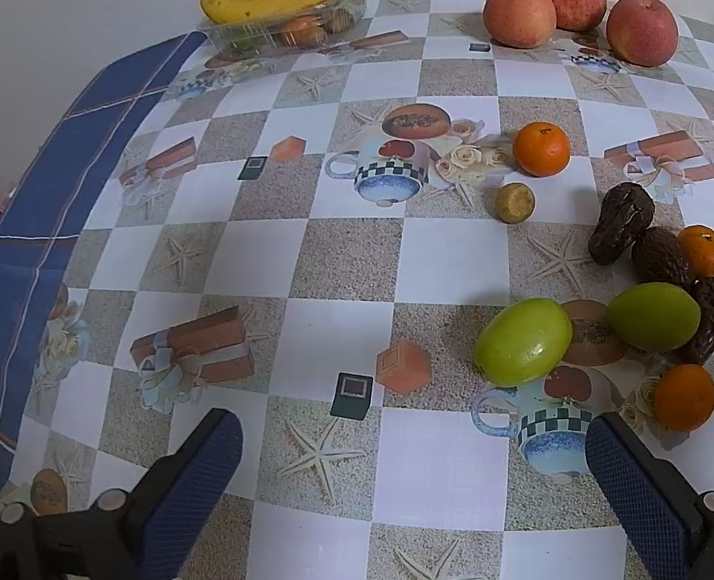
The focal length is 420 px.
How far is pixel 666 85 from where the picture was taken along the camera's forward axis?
0.898 feet

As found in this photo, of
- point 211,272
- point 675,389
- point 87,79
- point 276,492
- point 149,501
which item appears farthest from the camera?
point 87,79

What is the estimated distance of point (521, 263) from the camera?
0.766 feet

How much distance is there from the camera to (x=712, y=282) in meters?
0.17

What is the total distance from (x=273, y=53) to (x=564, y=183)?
35.0cm

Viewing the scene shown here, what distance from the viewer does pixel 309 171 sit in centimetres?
30.4

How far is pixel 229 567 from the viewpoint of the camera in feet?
0.61

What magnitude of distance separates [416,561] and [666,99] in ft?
1.32

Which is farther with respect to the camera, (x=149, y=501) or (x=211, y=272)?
(x=211, y=272)

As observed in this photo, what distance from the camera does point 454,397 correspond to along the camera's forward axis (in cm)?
20.7

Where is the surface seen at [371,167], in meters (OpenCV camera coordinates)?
(0.009, -0.089, 0.292)

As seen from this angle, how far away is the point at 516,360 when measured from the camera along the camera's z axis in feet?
0.59

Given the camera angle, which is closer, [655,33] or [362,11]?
[655,33]

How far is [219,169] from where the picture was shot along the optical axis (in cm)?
33.0

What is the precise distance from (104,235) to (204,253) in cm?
13.2

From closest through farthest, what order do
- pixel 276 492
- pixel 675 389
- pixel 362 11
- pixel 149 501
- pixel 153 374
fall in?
pixel 149 501 < pixel 675 389 < pixel 276 492 < pixel 153 374 < pixel 362 11

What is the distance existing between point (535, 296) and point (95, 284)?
1.112ft

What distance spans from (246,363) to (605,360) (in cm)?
20.9

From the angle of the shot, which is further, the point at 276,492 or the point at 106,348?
the point at 106,348

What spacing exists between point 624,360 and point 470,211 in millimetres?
135

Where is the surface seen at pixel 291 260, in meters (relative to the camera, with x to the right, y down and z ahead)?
(-0.043, -0.019, 0.270)

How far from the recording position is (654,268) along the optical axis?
190 mm

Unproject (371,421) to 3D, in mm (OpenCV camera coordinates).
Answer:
(7, 69, 210)
